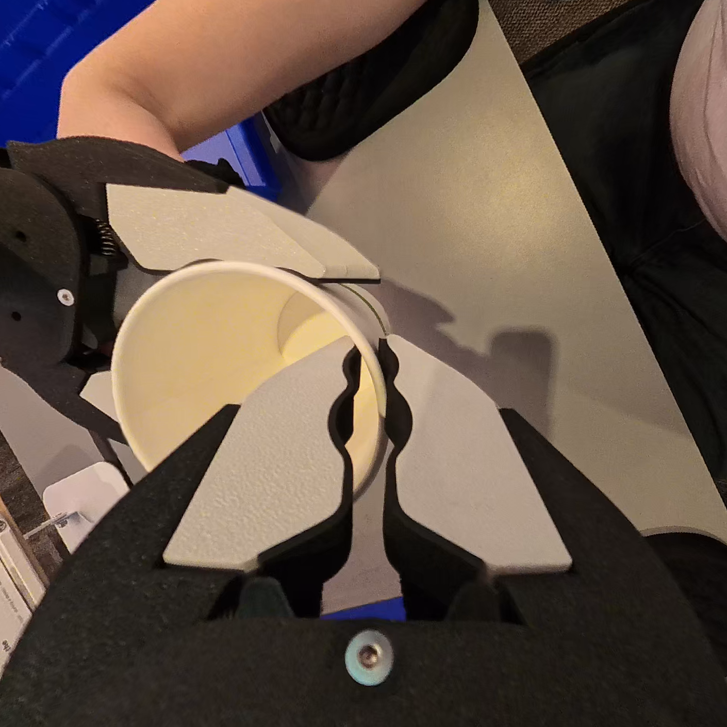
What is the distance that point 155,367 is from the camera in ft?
0.471

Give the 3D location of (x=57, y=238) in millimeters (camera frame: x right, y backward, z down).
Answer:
(-102, -142, -41)

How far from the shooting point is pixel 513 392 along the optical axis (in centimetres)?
35.7

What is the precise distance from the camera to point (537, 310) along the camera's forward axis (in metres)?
0.337

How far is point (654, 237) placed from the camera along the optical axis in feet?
1.342

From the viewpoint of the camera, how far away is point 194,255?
140mm

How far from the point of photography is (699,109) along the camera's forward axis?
0.324 m

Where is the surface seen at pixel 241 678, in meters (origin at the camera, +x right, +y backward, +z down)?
(-0.014, -0.047, 0.036)

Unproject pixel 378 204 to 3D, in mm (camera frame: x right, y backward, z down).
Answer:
(14, -361, -138)

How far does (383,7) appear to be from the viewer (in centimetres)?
24.7

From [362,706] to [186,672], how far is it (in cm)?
2.0

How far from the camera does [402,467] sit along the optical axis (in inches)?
3.15

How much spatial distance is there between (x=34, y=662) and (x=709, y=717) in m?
0.081

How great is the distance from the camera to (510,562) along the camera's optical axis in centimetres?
6.4
